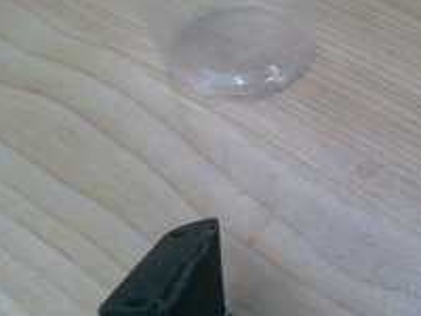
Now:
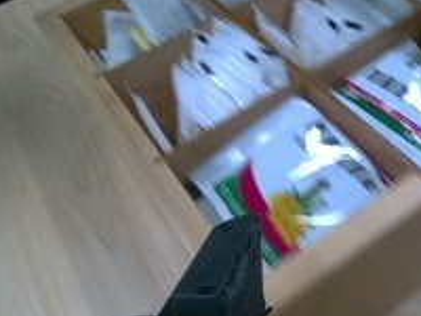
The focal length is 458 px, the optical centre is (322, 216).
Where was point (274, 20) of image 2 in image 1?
out of view
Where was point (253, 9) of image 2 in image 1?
out of view
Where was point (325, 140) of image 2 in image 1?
out of view
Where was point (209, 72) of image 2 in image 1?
out of view
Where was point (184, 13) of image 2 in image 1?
out of view
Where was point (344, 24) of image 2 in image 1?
out of view
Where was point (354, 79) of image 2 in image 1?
out of view
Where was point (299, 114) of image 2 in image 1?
out of view
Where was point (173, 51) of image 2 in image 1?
out of view
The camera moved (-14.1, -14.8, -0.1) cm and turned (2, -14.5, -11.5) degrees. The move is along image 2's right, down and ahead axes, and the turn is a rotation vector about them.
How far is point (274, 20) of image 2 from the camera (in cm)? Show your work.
Same point in image 1: out of view, so can't triangulate
Depth by eye ≈ 23.9 cm
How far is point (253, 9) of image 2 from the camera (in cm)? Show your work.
Same point in image 1: out of view, so can't triangulate
Depth by eye ≈ 23.3 cm
